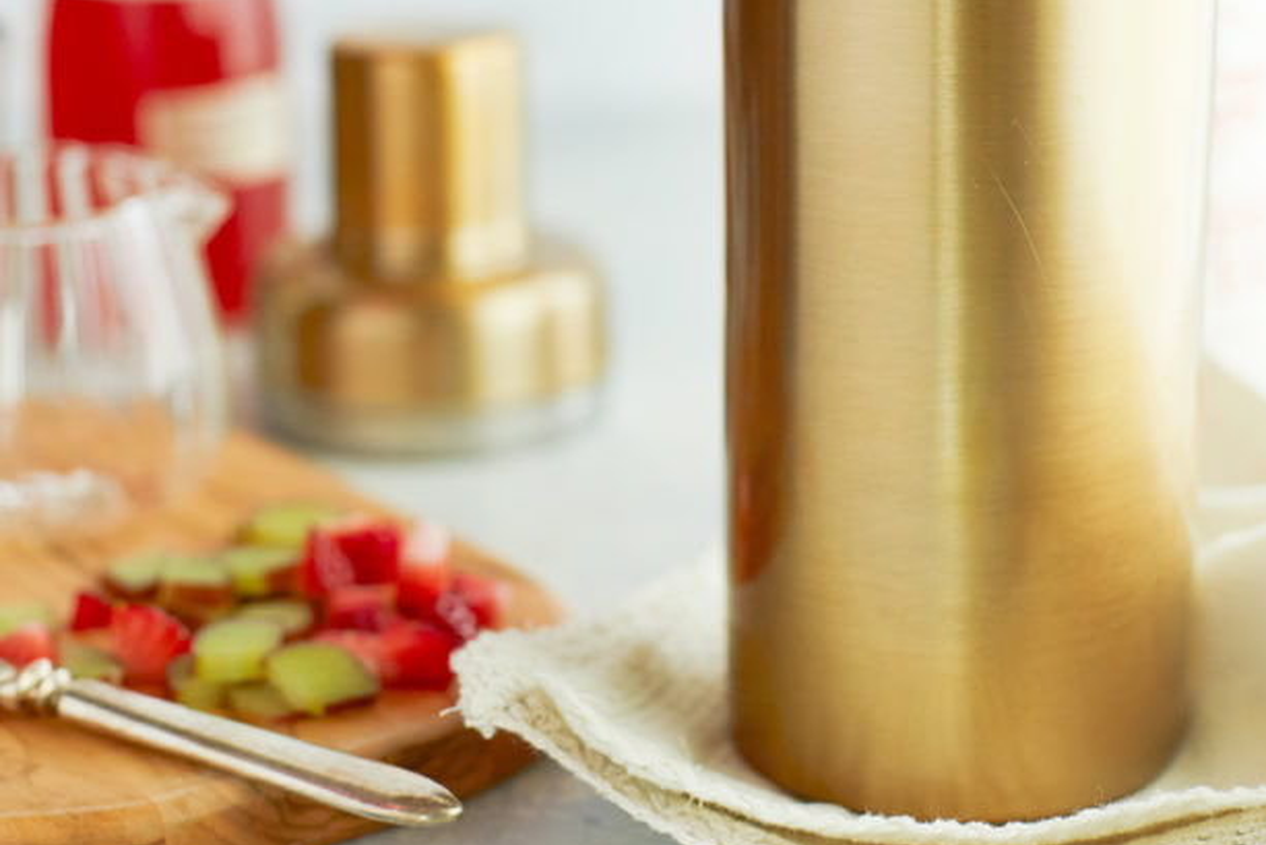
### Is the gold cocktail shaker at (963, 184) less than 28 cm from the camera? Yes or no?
No

